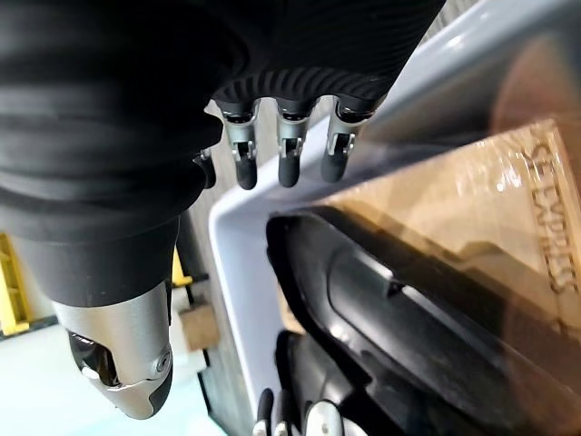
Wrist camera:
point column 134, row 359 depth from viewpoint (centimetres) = 8.3
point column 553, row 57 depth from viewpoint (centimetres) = 14.4
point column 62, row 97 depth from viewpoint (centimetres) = 4.2
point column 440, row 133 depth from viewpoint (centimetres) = 21.6
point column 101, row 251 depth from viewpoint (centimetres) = 6.1
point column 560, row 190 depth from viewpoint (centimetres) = 14.9
